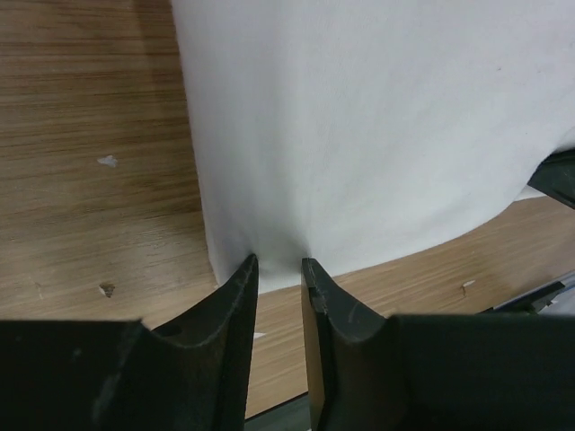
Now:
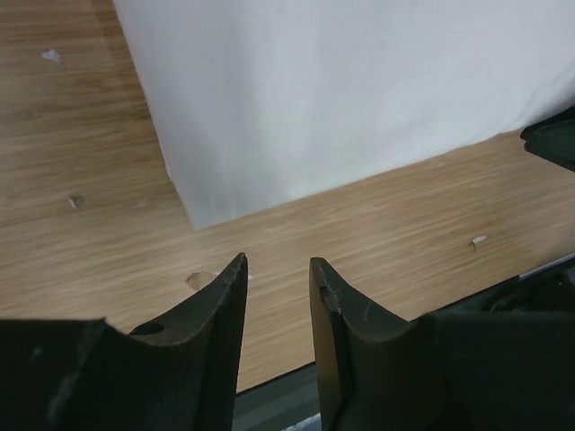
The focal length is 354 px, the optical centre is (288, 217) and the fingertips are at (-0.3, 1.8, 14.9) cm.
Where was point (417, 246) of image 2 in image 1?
[416, 294]
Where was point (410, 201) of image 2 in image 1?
[420, 260]
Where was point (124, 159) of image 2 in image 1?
[163, 248]
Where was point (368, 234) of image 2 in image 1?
[377, 289]
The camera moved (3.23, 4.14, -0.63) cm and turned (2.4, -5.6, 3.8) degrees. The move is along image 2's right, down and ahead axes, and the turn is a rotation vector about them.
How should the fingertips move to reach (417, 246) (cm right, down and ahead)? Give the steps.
In image 1: (416, 294)
Lens distortion: small
Without the rotation = (416, 294) rotated by (-2.4, 5.6, -3.8) degrees = (464, 303)
Disparity in y = 303 - 246 = 57 px
Pixels from centre = 303 - 217 = 86 px
Depth = (focal length * move down - pixels from centre * move ahead) / disparity = (354 * 4.14 - 86 * (-0.63)) / 57 = (1465.56 - (-54.18)) / 57 = 1519.74 / 57 = 26.7 cm
Right of the camera = (x - centre x) * depth / focal length = (417 - 288) * 26.7 / 354 = 9.7 cm
Down from the camera = (y - centre y) * depth / focal length = (246 - 217) * 26.7 / 354 = 2.2 cm
From the fingertips = (right, down, depth) - fingertips = (9.7, 2.2, 26.7) - (-0.3, 1.8, 14.9) = (10.0, 0.4, 11.8) cm
Between the fingers? no
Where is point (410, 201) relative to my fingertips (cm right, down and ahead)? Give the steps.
In image 1: (420, 260)
Lens distortion: small
Without the rotation = (420, 260) rotated by (-2.4, 5.6, -3.8) degrees = (465, 267)
Disparity in y = 267 - 201 = 66 px
Pixels from centre = 267 - 217 = 50 px
Depth = (focal length * move down - pixels from centre * move ahead) / disparity = (354 * 4.14 - 50 * (-0.63)) / 66 = (1465.56 - (-31.5)) / 66 = 1497.06 / 66 = 22.7 cm
Right of the camera = (x - centre x) * depth / focal length = (410 - 288) * 22.7 / 354 = 7.8 cm
Down from the camera = (y - centre y) * depth / focal length = (201 - 217) * 22.7 / 354 = -1.0 cm
From the fingertips = (right, down, depth) - fingertips = (7.8, -1.0, 22.7) - (-0.3, 1.8, 14.9) = (8.1, -2.8, 7.8) cm
Between the fingers? no
